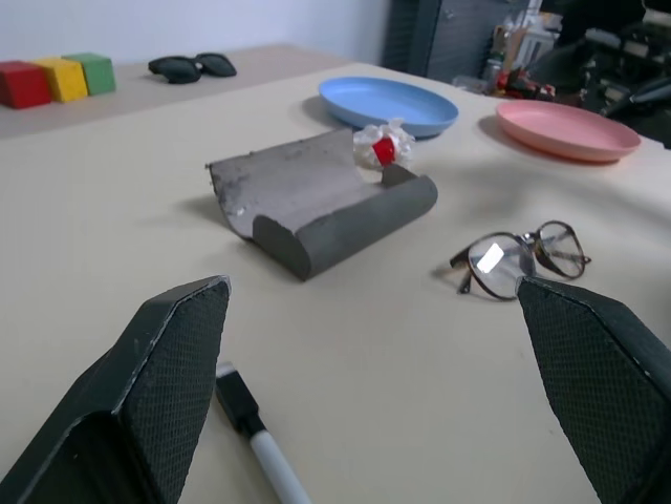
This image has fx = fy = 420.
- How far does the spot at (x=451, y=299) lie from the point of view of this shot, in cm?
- 26.5 cm
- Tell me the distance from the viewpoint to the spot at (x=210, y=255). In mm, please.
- 271 mm
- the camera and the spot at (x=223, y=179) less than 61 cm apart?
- yes
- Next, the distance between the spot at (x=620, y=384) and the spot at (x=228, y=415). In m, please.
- 0.154 m
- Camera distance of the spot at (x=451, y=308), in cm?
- 25.8 cm
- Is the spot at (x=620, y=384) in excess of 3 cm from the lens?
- yes
